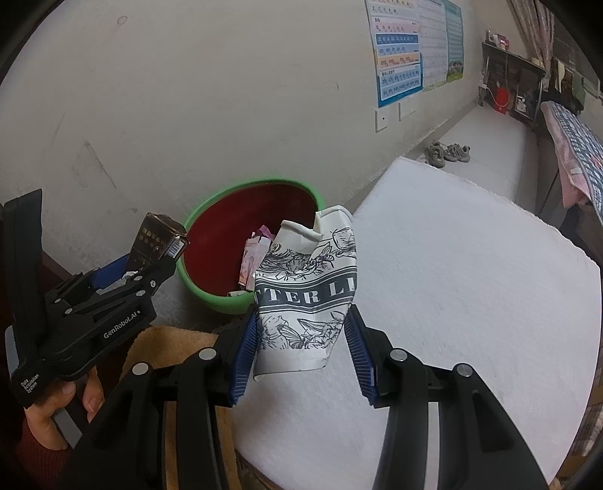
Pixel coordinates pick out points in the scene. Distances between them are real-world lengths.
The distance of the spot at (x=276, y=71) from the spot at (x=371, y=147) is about 20 inches.
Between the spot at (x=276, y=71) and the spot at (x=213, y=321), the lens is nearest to the spot at (x=276, y=71).
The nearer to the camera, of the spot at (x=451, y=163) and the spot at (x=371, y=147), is the spot at (x=371, y=147).
